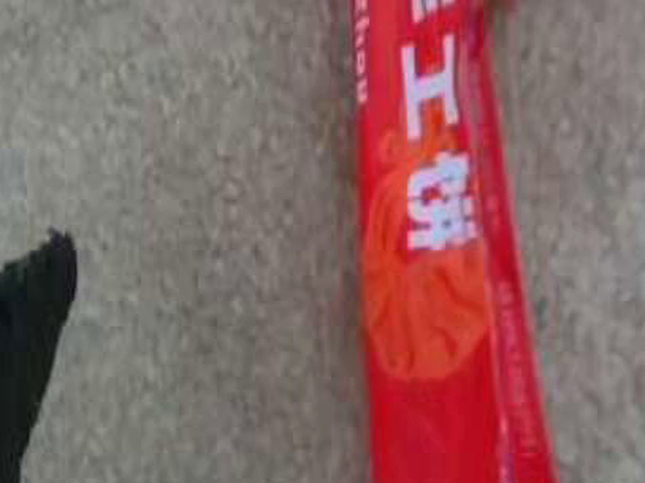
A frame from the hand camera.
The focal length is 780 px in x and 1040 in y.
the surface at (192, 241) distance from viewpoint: 16.7cm.
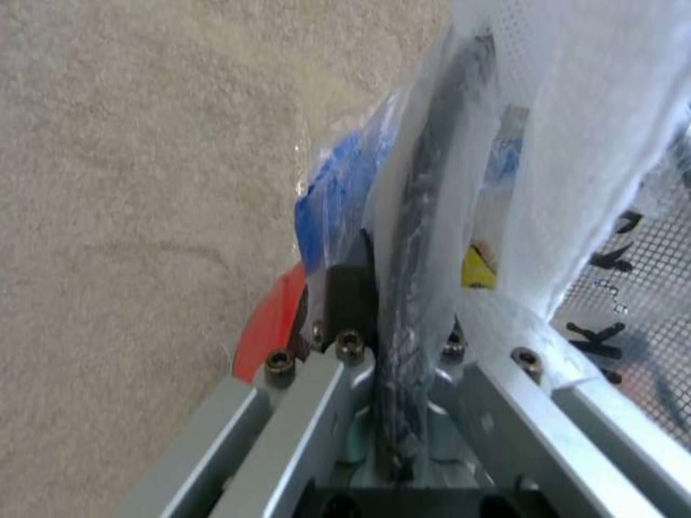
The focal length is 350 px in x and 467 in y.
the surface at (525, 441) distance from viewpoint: 6.9cm.
